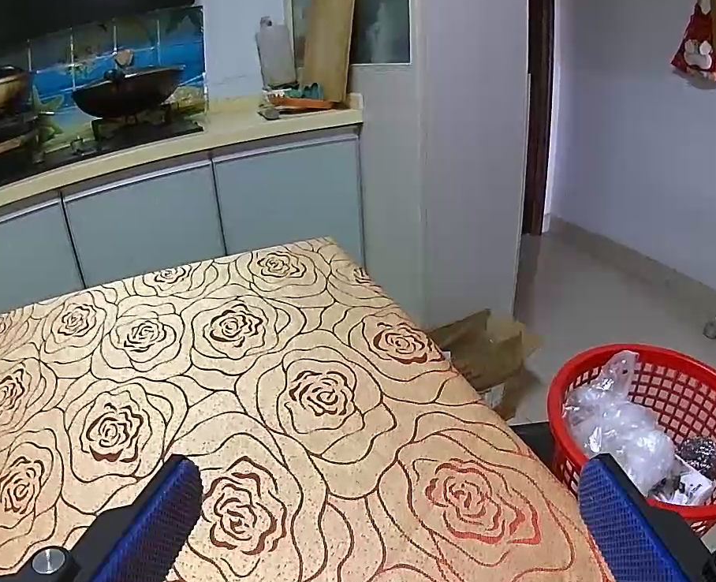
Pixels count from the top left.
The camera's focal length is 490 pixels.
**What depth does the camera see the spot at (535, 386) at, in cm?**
about 137.1 cm

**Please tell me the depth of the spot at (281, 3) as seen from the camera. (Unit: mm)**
about 1452 mm

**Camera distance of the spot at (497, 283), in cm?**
about 126.0 cm

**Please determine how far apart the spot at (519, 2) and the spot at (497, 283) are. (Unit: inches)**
about 28.6 in

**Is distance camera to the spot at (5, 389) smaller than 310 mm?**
no

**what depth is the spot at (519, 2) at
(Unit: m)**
about 0.938 m

